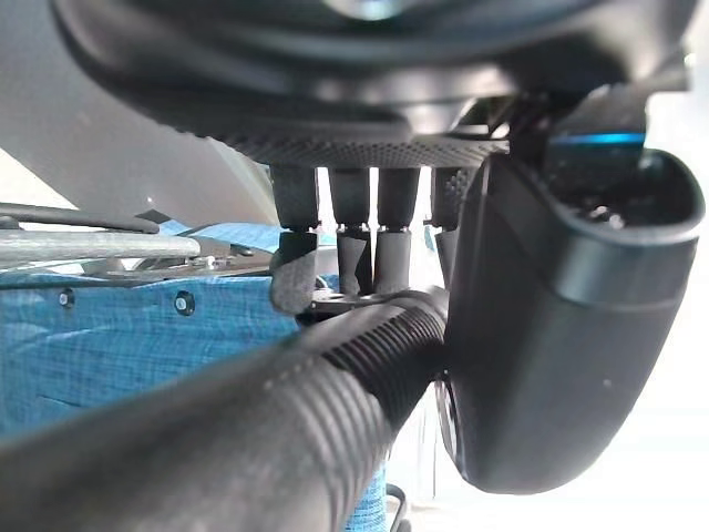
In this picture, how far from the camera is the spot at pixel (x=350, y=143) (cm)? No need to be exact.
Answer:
7 cm
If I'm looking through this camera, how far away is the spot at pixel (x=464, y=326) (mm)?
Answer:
69 mm
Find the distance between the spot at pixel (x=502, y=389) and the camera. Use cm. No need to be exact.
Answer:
6 cm
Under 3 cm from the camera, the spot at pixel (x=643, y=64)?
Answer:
no
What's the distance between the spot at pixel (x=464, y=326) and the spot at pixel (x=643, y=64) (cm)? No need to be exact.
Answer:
5 cm
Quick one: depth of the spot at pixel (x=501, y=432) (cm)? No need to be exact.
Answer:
7 cm
